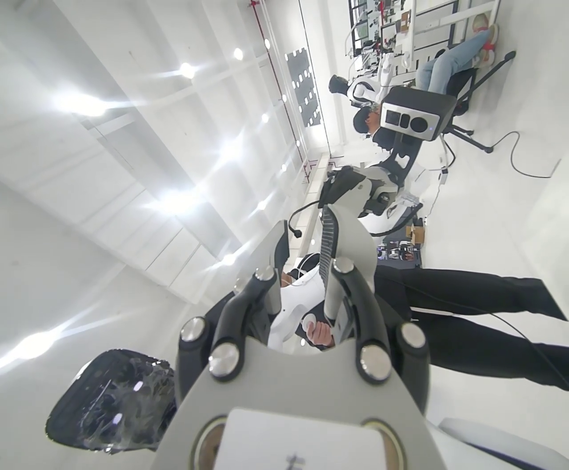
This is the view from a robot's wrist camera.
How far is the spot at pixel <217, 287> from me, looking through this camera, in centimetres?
506.3
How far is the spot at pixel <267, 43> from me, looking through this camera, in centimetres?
582.6
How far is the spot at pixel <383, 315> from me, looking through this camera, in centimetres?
7.6
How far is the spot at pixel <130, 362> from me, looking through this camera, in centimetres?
44.8
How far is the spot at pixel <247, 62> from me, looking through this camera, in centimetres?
527.9
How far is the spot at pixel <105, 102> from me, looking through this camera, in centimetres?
369.3
